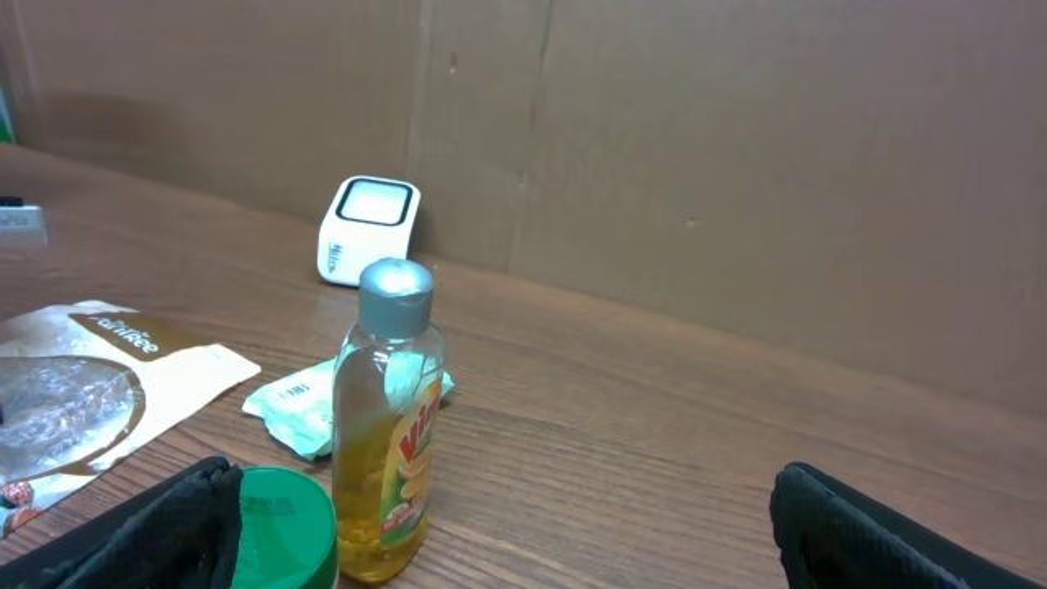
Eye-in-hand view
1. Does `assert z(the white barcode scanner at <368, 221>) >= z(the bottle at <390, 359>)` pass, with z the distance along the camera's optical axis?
Yes.
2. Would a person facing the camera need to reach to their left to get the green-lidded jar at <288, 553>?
No.
